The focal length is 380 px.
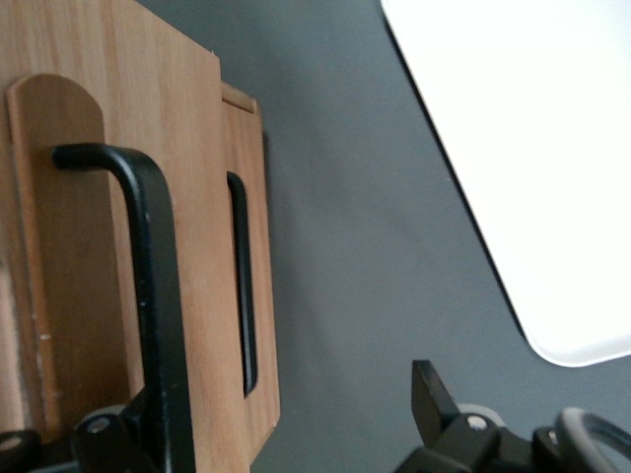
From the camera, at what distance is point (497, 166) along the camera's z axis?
333mm

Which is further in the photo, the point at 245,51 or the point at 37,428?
the point at 245,51

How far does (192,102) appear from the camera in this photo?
21.0 cm

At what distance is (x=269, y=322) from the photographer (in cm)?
38.8

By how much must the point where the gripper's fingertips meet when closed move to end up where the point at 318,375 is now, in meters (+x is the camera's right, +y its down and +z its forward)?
(0.009, 0.096, 0.253)

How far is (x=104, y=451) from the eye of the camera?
3.46 inches

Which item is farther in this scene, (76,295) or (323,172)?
(323,172)

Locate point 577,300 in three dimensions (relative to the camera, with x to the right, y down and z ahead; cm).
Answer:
(22.4, 5.5, 32.8)

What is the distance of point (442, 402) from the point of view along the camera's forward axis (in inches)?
4.24

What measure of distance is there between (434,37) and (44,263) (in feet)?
1.114

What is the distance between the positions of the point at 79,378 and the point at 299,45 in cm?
34.2

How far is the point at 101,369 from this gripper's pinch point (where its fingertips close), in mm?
73

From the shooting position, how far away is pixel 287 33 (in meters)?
0.371

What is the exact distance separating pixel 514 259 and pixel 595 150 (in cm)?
11.0

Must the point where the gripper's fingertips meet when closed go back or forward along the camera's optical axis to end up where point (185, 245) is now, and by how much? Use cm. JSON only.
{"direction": "forward", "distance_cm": 4.0}

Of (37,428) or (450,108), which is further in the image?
(450,108)

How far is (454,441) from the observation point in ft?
0.291

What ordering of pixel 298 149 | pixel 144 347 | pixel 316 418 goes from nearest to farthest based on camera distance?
pixel 144 347 → pixel 298 149 → pixel 316 418

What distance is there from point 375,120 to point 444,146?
6.8cm

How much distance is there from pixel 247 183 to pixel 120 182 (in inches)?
8.97

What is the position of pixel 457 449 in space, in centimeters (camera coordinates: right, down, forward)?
(3.1, 4.8, 8.5)

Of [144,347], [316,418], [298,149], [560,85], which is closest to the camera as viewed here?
[144,347]

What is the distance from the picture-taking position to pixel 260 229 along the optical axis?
366mm

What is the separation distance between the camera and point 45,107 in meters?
0.126

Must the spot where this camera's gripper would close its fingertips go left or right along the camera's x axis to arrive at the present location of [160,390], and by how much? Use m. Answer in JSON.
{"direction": "left", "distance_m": 0.041}

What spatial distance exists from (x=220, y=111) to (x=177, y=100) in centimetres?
4.3

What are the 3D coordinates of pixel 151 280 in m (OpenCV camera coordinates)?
(-0.052, 0.013, 0.116)
